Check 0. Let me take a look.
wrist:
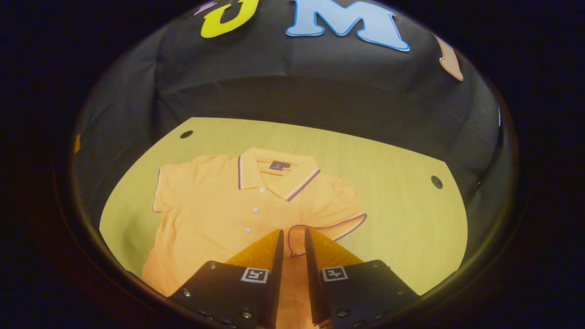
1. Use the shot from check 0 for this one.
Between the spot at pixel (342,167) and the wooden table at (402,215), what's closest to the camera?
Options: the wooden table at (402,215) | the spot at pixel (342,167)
the wooden table at (402,215)
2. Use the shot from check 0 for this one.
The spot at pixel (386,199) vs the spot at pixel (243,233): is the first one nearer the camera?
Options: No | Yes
No
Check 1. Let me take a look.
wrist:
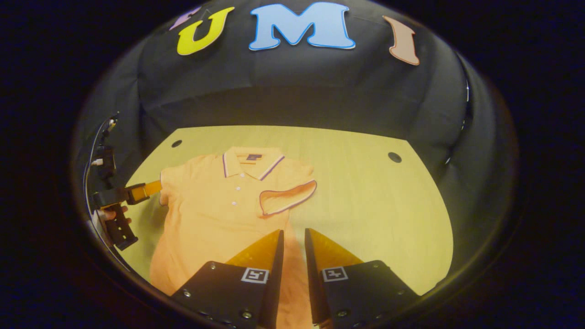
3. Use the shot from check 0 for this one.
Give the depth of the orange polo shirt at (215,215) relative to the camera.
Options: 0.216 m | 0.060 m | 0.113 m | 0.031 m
0.216 m
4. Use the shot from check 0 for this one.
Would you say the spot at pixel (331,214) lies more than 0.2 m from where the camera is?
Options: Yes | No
Yes
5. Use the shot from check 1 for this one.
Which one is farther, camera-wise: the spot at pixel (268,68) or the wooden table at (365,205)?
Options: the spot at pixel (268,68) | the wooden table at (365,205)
the spot at pixel (268,68)
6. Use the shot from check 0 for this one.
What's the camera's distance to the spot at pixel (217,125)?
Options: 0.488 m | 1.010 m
0.488 m
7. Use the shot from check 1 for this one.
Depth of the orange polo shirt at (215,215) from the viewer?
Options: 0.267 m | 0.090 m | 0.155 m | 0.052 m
0.267 m
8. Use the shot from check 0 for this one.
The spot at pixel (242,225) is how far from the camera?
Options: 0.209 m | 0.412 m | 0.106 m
0.209 m
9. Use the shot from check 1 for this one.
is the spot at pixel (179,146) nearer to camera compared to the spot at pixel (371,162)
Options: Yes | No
No
